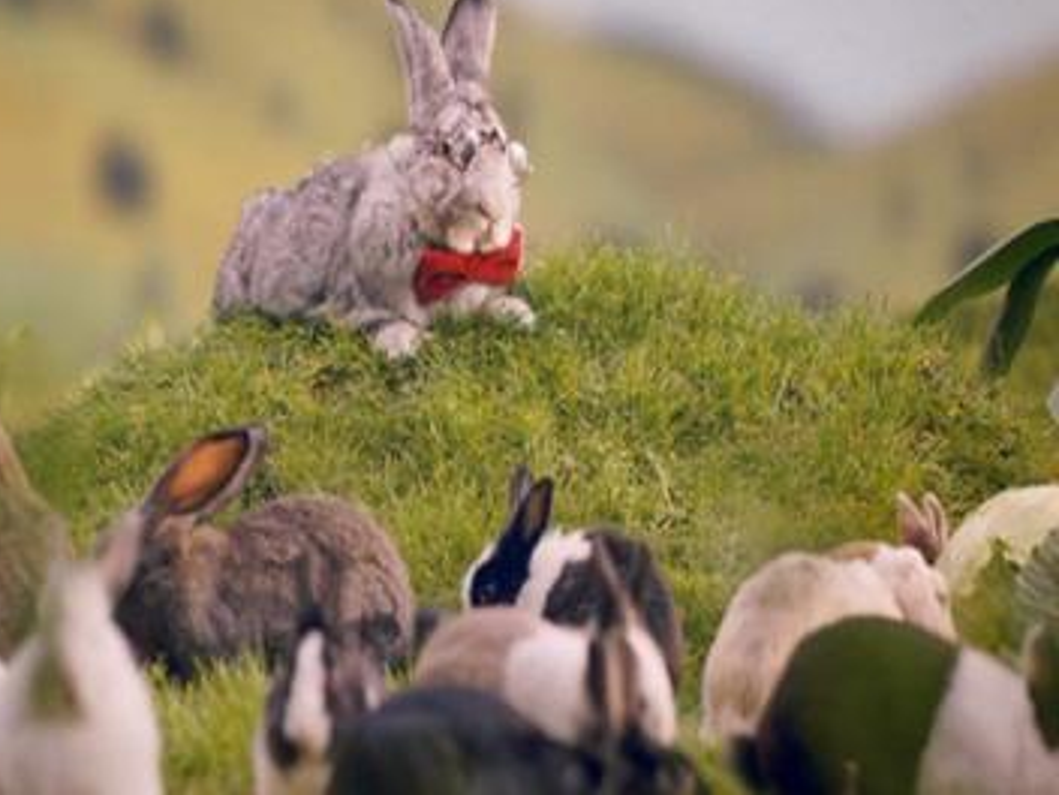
Depth-wise, which is further back, the white rabbit seen at <816, 606> or the black and white rabbit seen at <570, 570>?
=> The black and white rabbit.
Work out how far the grey rabbit seen at <254, 567> is from the camera's viewpoint.
=> 4.71 m.
ok so the spot at pixel <669, 353> and the spot at pixel <416, 516>, which one is further away from the camera in this shot
=> The spot at pixel <669, 353>.
What's the z-distance of the spot at pixel <651, 293> from the camera?
=> 6.60 m.
